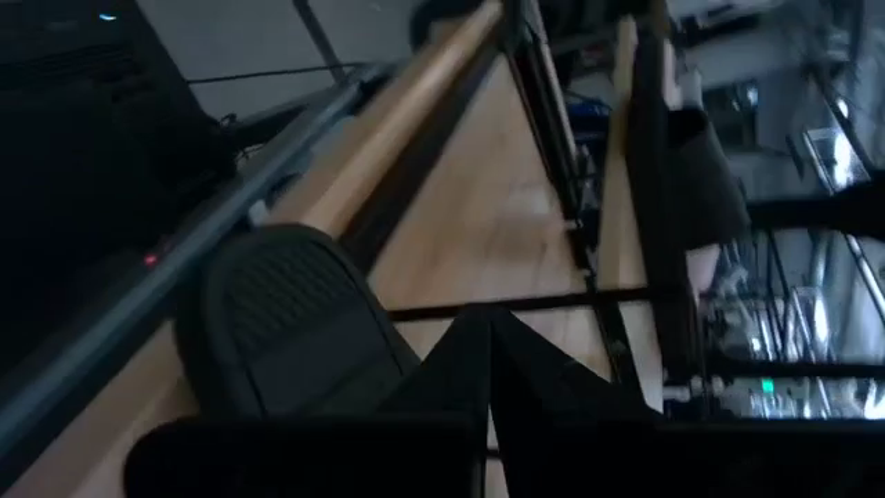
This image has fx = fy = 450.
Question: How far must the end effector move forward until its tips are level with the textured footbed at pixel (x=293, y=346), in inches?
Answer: ~2.2 in

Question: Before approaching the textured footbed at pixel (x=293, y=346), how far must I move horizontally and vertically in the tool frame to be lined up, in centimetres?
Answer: left 7.0 cm and down 3.8 cm

